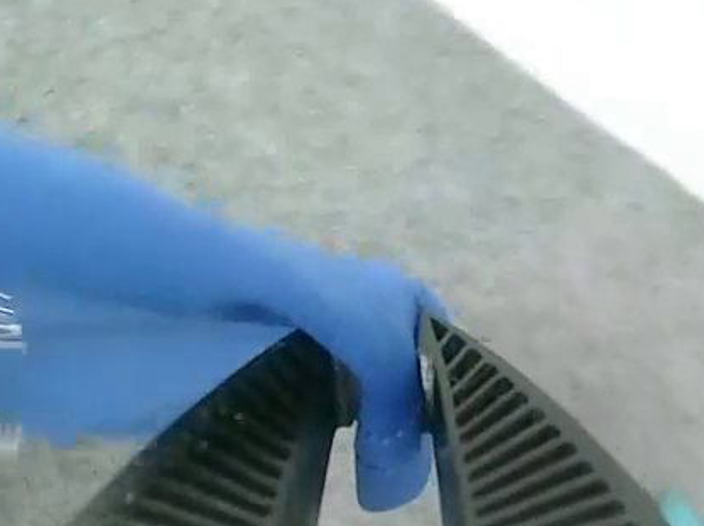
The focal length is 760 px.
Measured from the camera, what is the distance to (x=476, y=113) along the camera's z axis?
18.36 inches

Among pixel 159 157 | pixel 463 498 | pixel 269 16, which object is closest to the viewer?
pixel 463 498

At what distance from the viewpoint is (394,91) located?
0.455m

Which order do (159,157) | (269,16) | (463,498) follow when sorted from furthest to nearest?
1. (269,16)
2. (159,157)
3. (463,498)

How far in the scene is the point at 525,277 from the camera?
438mm

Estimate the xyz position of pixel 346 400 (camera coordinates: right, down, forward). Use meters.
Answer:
(-0.001, 0.021, 0.120)

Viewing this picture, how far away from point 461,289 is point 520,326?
0.132 ft

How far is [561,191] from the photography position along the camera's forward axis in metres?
0.465

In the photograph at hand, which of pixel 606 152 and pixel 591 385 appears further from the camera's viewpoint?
pixel 606 152

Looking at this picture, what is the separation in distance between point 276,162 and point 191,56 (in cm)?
7.6

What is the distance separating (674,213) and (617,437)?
0.160 m

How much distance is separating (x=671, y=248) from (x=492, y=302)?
0.457 ft

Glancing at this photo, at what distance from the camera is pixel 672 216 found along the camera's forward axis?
48.4 cm

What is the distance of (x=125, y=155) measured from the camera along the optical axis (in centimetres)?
39.8

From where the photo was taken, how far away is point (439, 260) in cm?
42.6

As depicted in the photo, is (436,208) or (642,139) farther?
(642,139)

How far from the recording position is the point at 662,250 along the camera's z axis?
1.547ft

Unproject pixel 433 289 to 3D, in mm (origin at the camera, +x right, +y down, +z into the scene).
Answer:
(45, 15, 420)

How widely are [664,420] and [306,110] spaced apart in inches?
10.76

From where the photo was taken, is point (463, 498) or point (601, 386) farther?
point (601, 386)

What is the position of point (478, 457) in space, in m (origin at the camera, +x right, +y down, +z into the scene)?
(0.016, 0.025, 0.097)

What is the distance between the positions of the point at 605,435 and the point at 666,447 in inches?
1.57

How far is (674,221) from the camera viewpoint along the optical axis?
0.482 meters
